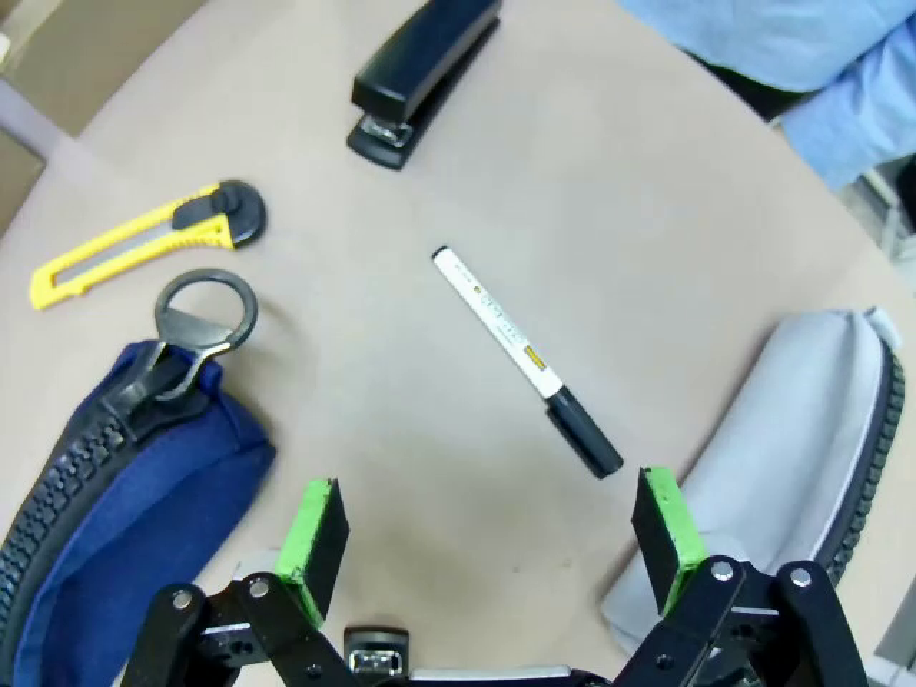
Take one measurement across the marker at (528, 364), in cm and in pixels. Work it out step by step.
Real size ≈ 13.8 cm
Endpoints: (440, 249), (611, 472)
Size in pixels = sqrt((611 - 440)^2 + (472 - 249)^2) = 281 px
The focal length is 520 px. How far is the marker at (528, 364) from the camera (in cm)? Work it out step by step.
Distance = focal length * real size / size in pixels = 520 * 13.8 / 281 = 25.5 cm
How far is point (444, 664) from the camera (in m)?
0.231
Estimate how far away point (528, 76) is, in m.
0.269
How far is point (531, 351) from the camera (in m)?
0.251
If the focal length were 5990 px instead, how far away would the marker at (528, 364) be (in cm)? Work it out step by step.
Distance = focal length * real size / size in pixels = 5990 * 13.8 / 281 = 294.2 cm
